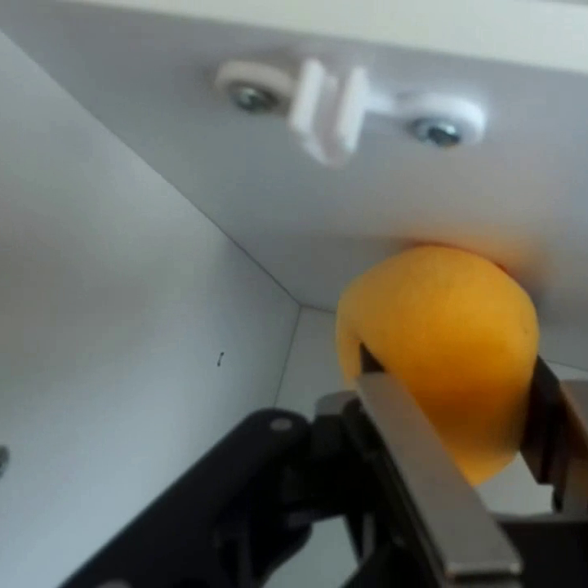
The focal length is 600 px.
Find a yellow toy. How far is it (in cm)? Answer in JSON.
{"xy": [437, 311], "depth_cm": 13.7}
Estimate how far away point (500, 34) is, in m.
0.076
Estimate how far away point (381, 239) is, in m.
0.168
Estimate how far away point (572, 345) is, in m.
0.257
